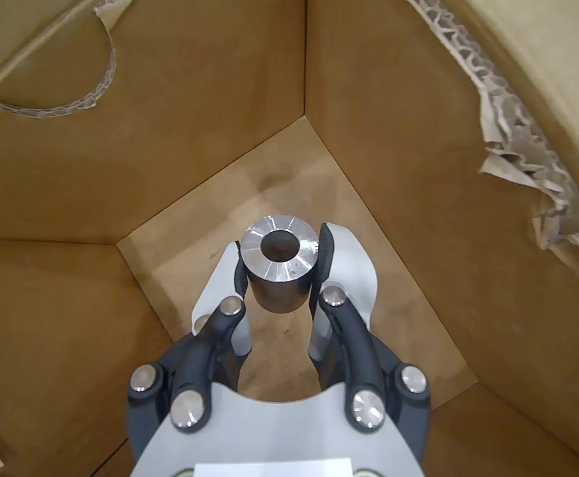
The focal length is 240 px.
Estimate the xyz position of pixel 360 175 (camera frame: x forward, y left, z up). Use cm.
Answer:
(18.7, -5.5, 4.8)

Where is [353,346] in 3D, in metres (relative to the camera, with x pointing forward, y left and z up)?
(0.072, -0.019, -0.032)

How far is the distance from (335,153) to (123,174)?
16.2 cm

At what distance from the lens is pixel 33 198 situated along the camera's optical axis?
12.7cm

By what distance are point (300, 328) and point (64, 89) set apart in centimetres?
21.6

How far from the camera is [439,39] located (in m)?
0.067

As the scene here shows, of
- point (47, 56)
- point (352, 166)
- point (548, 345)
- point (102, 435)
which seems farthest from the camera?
point (352, 166)

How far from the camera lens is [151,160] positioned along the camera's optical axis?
158 mm

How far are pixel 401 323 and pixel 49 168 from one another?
0.267 metres

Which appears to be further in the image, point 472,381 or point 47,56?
point 472,381

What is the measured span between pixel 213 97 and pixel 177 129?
30mm

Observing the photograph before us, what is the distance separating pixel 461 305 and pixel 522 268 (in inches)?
3.05

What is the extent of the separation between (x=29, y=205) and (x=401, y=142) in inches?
8.09

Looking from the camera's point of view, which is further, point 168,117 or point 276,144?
point 276,144

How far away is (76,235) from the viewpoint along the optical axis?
0.181m

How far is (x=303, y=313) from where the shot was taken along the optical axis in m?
0.219

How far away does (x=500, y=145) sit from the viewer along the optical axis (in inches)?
2.83

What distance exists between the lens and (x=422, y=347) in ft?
0.697

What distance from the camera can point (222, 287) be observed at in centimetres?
10.0

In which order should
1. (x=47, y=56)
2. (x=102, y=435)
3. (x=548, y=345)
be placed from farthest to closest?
1. (x=102, y=435)
2. (x=548, y=345)
3. (x=47, y=56)

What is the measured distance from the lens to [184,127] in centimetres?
14.9

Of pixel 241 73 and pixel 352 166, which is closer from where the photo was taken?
pixel 241 73

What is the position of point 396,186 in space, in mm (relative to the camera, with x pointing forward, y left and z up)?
(148, -66, 31)
